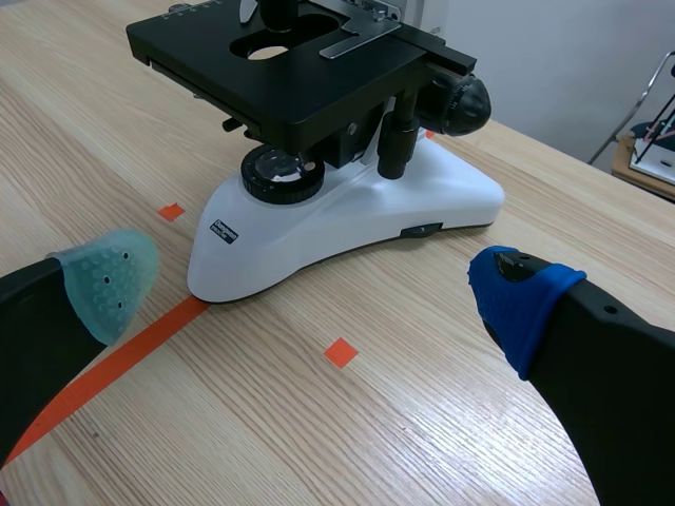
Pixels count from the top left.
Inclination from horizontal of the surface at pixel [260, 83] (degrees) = 1
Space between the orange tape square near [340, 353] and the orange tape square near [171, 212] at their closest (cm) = 20
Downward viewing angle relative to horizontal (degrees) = 51
